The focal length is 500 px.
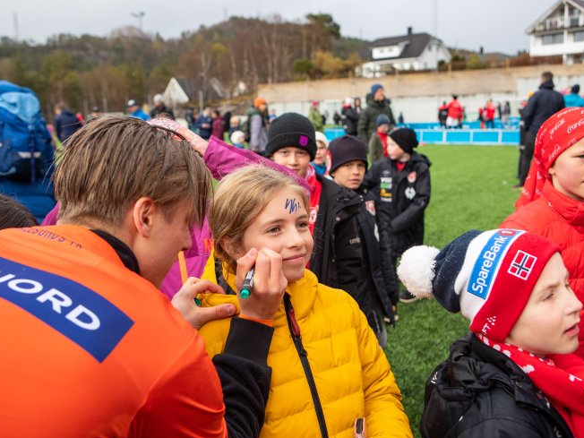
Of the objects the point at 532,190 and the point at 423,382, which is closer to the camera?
the point at 532,190

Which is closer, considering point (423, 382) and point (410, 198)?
point (423, 382)

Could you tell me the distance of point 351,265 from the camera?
3.17 meters

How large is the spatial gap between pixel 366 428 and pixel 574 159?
5.74 ft

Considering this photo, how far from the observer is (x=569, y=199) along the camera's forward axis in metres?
2.48

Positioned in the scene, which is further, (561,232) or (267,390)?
(561,232)

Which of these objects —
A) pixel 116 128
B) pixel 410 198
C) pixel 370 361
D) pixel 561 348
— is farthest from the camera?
pixel 410 198

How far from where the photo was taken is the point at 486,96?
43.0 metres

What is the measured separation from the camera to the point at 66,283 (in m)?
0.96

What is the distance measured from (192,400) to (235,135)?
11.7 meters

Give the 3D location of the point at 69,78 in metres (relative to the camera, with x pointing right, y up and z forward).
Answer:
(-27.12, 17.14, 60.02)

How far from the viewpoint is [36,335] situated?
0.86 metres

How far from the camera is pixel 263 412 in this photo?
1.53 meters

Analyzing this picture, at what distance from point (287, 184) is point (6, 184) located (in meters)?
3.31

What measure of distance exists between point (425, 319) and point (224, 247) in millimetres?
3483

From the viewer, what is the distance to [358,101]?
2429 centimetres

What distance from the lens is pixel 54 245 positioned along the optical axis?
3.53 ft

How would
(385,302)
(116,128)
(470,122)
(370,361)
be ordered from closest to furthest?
1. (116,128)
2. (370,361)
3. (385,302)
4. (470,122)

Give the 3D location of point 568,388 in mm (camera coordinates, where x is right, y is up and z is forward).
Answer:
(868, -532, 1593)

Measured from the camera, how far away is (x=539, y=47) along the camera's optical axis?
6888cm

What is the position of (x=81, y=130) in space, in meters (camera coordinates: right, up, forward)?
(-0.59, 0.25, 1.38)

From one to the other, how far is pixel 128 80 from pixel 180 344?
75.3 m

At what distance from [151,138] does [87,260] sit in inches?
16.2
